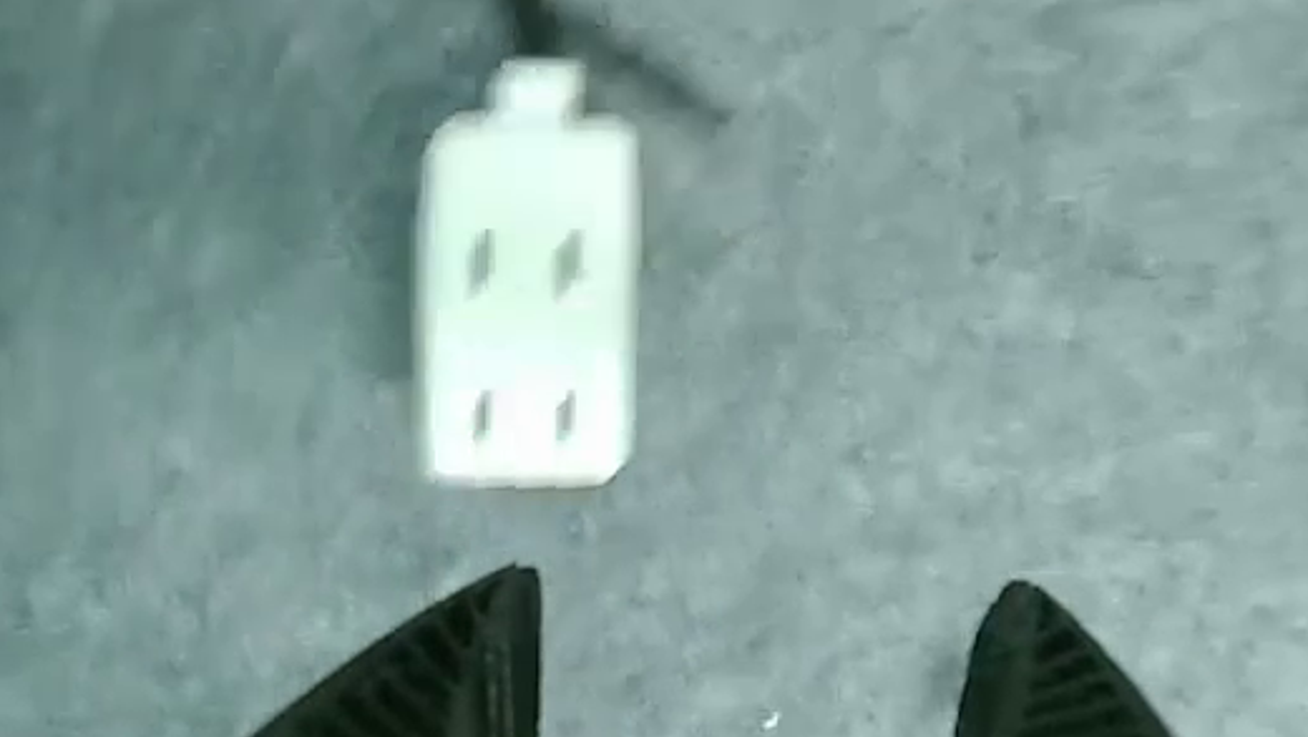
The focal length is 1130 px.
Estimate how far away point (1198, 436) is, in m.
0.18
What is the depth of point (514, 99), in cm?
15.6
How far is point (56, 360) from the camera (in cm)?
17.8
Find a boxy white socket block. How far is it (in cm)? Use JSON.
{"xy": [532, 182], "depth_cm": 15.2}
